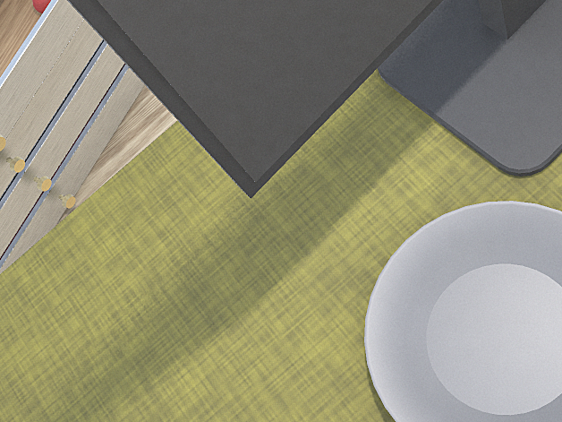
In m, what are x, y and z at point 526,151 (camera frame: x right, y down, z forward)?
(0.180, -0.043, 0.681)

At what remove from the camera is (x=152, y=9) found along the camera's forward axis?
421 mm

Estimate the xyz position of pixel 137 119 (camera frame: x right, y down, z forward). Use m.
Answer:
(-0.281, -0.179, 1.806)

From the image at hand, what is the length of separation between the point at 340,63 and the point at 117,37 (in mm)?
178

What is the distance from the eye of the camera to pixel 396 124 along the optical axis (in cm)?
73.3

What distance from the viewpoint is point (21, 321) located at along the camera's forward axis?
77.5 cm

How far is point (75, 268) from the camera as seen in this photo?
778 millimetres

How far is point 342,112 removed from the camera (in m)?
0.752

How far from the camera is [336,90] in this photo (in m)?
0.573

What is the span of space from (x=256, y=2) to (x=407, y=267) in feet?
0.884

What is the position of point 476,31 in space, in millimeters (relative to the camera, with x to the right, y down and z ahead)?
(153, -140, 728)

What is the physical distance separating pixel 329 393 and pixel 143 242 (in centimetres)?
20.6

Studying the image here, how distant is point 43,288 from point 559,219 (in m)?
0.422

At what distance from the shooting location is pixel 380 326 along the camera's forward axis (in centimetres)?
65.8

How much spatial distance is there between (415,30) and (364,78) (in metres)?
0.178

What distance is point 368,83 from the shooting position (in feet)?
2.472

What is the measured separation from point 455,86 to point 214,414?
311 mm

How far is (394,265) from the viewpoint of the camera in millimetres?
668
